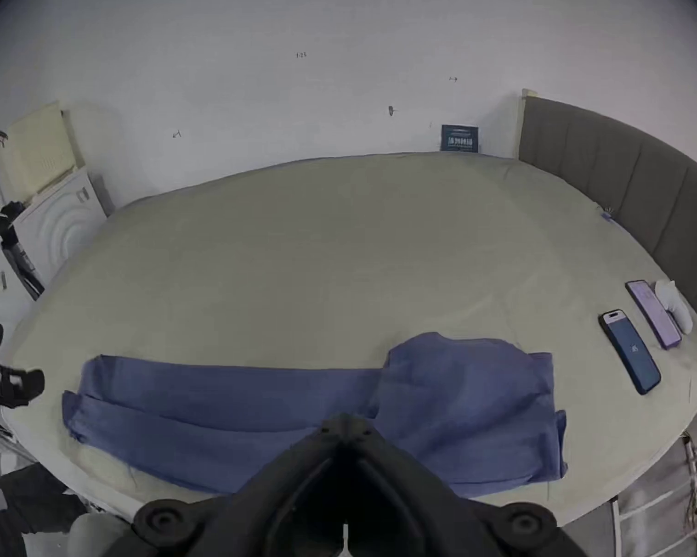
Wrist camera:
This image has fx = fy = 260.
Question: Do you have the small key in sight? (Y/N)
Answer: N

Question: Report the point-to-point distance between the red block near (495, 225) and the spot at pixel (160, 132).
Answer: The camera can't see the red block from here.

Question: Kindly provide the distance between the spot at pixel (515, 217) and the green bed near (291, 259).
Answer: 499 millimetres

